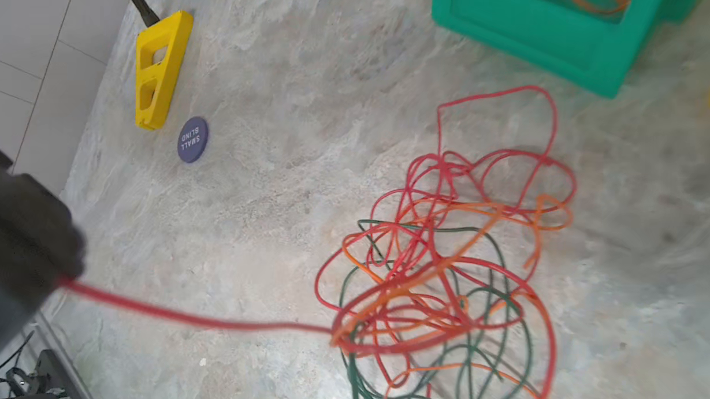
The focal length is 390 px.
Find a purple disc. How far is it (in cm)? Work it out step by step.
Position in the image: (194, 134)
Opposite edges: (187, 162), (198, 116)
Span in pixels = sqrt((198 - 187)^2 + (162 - 116)^2) = 47 px
Real span: about 4.9 cm
Distance from the camera = focal length * real span / span in pixels = 390 * 4.9 / 47 = 40.7 cm
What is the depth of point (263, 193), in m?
0.36
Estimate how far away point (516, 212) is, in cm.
23.7
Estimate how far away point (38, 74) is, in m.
0.60
